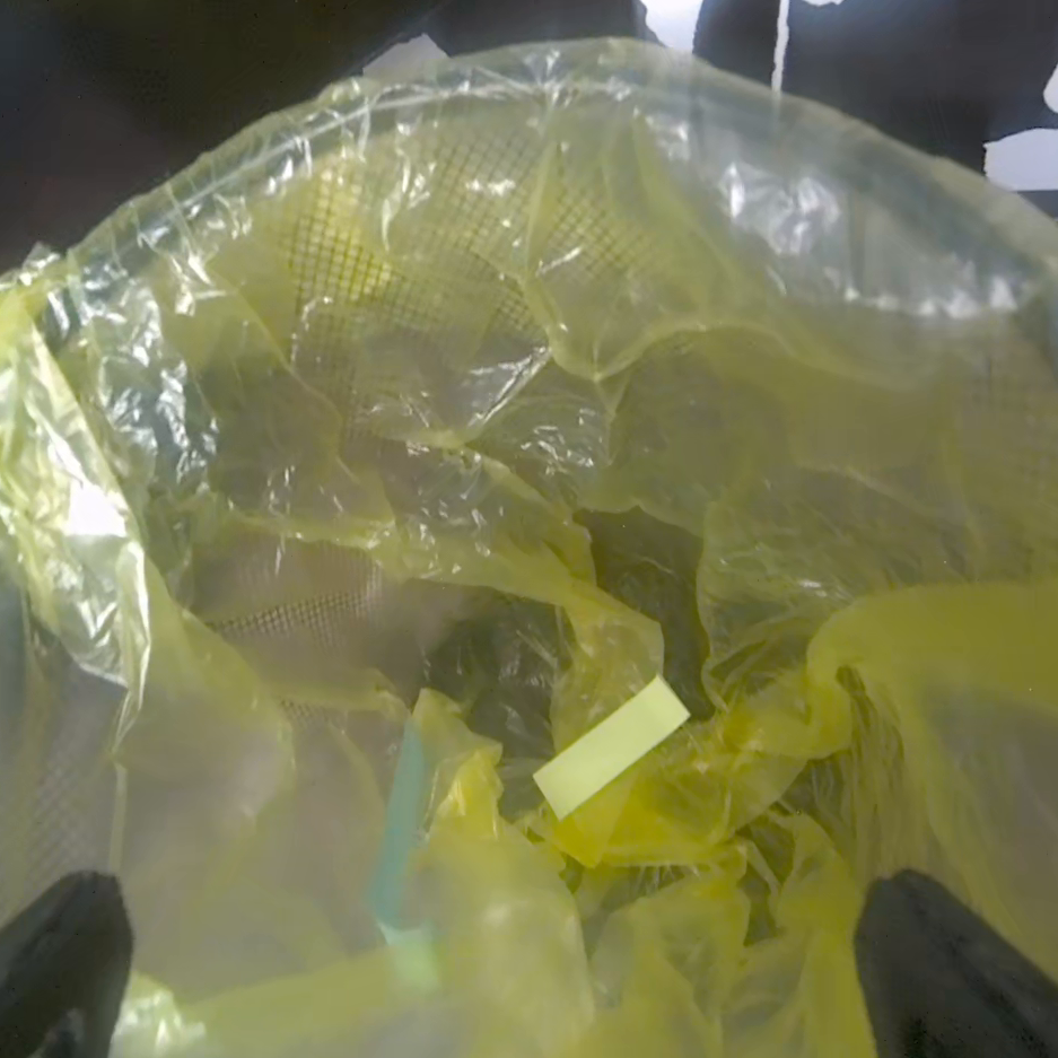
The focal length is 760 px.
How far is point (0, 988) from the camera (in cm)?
7.4
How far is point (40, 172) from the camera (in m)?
0.269
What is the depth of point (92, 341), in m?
0.172
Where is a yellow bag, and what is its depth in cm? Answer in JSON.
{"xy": [565, 378], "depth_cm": 23.7}
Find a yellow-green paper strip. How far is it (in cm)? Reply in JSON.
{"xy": [632, 731], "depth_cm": 31.3}
